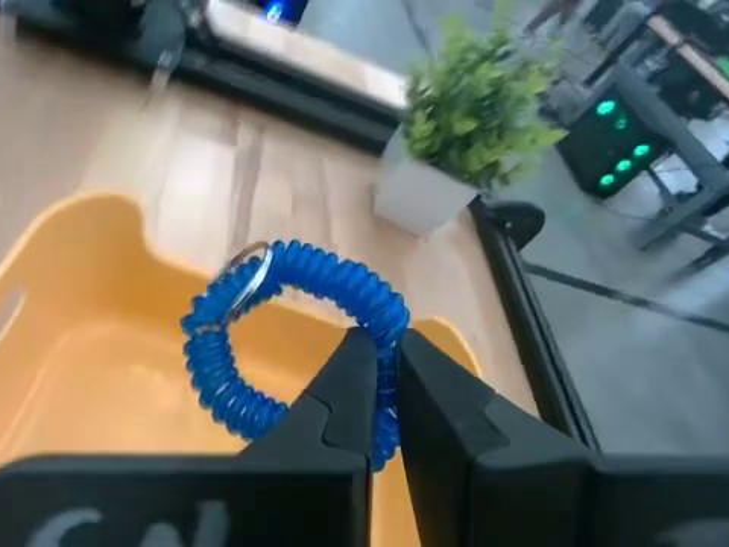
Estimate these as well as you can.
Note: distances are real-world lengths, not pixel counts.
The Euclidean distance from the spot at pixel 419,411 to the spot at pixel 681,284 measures 3240 millimetres.
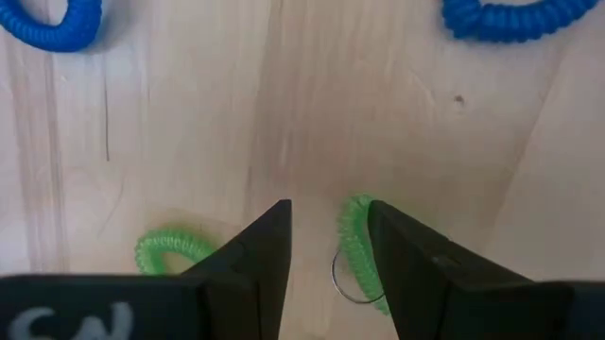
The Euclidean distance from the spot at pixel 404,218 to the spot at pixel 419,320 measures 28 millimetres.
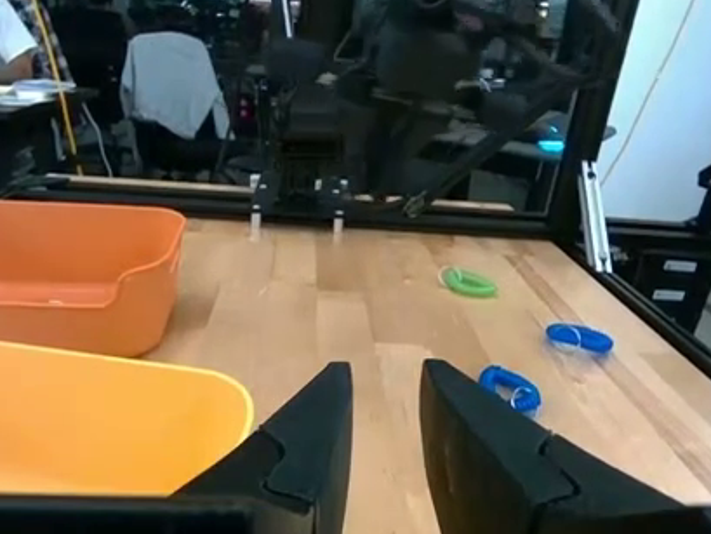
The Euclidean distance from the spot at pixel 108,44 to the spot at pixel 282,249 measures 2292 millimetres.
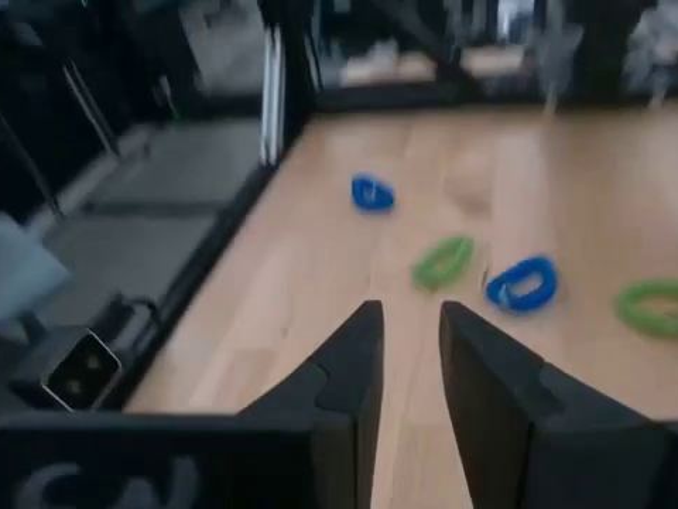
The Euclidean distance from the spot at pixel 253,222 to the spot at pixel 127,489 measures 450 millimetres.
